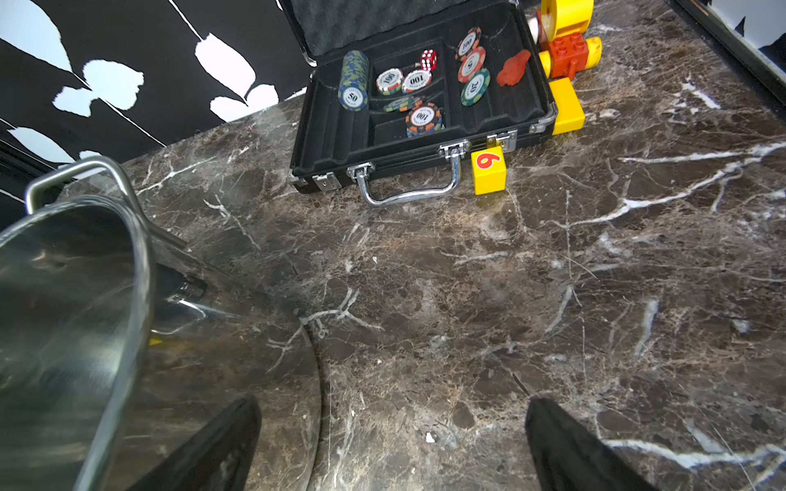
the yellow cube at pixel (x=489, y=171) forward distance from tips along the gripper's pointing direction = 19.2 centimetres
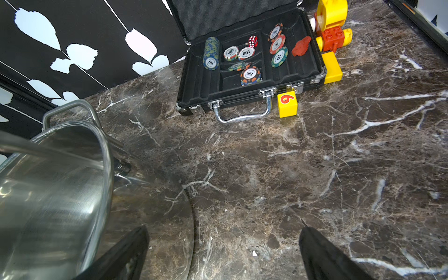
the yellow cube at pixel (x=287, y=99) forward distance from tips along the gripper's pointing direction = 19.6 centimetres
